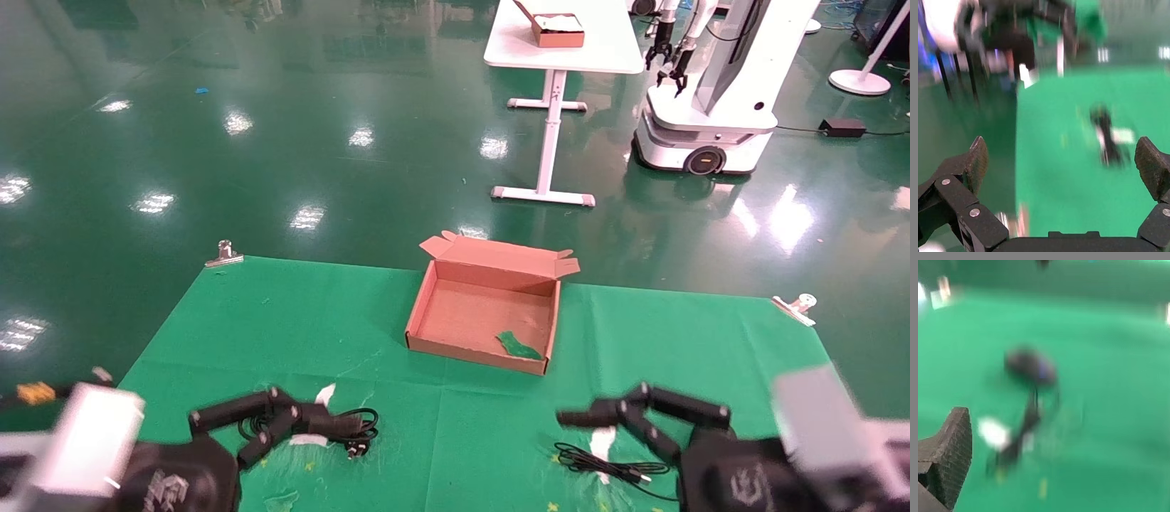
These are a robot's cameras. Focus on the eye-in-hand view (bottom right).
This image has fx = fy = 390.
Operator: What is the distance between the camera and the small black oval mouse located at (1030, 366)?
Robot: About 0.65 m
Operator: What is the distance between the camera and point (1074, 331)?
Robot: About 0.72 m
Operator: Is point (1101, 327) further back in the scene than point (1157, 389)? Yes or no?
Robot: Yes
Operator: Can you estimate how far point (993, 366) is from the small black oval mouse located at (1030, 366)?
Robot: About 0.07 m
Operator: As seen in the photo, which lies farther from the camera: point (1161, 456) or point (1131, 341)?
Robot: Point (1131, 341)
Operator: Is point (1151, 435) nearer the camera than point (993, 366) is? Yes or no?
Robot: Yes
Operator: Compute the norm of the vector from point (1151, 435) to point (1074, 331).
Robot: About 0.26 m
